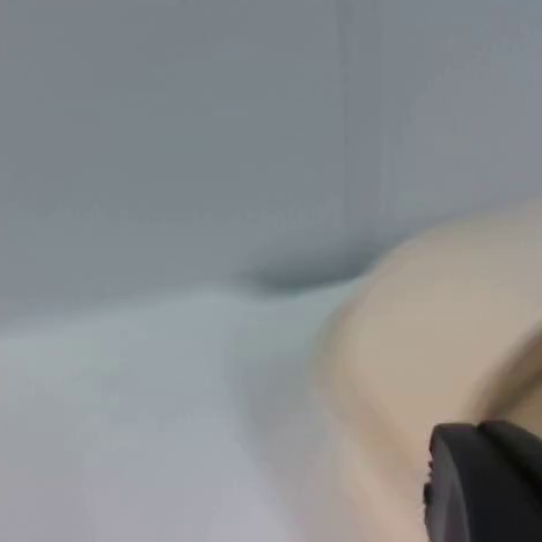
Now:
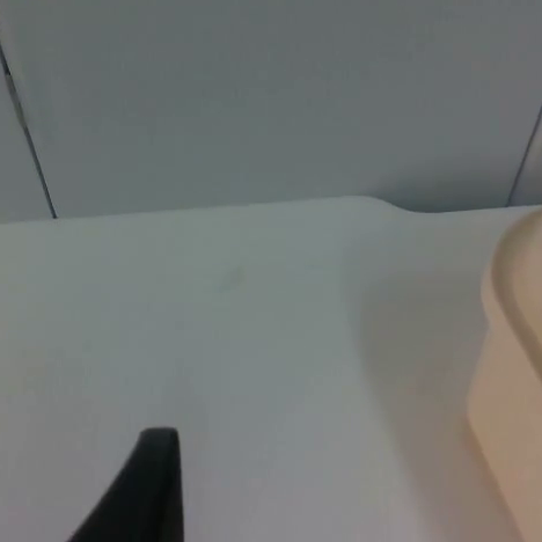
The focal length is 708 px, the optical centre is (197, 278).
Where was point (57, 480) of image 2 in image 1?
out of view
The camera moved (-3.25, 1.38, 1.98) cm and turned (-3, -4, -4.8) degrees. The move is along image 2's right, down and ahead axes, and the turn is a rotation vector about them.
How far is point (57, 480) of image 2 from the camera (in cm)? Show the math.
In image 1: out of view, so can't triangulate
Estimated depth ≈ 44.9 cm
